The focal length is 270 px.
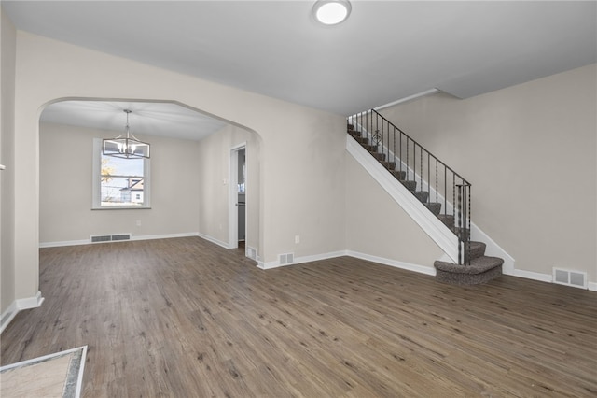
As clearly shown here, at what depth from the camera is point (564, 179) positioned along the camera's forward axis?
10.9 ft

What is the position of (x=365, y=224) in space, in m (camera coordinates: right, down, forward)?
(1.20, 0.46, 4.79)

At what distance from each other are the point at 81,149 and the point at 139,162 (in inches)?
46.1

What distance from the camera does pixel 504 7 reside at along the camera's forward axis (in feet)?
7.11

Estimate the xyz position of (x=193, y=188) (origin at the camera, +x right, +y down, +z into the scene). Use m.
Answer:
(-3.00, -0.31, 7.60)

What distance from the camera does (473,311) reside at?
2551mm

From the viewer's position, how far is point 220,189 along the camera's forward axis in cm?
620

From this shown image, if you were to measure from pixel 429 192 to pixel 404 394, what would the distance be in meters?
3.86

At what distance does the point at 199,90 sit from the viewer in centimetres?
346

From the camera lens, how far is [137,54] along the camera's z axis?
9.40ft

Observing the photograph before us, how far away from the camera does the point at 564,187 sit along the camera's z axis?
10.9 ft

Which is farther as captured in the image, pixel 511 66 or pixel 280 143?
pixel 280 143

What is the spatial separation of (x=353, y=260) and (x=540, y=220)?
2661mm

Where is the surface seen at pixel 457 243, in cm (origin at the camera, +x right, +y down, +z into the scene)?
(215, 60, 360)

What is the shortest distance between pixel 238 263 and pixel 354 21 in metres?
3.69

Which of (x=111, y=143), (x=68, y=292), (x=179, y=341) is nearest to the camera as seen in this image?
(x=179, y=341)

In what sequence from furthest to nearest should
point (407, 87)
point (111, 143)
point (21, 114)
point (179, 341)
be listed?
point (111, 143) → point (407, 87) → point (21, 114) → point (179, 341)

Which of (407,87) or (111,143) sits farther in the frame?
(111,143)

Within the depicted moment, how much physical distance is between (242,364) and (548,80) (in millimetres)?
4740

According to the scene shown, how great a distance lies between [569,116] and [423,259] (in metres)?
2.51

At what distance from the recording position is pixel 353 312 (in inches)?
100

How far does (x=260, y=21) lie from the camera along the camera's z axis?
2.36 m

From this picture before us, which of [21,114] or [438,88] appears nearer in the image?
[21,114]
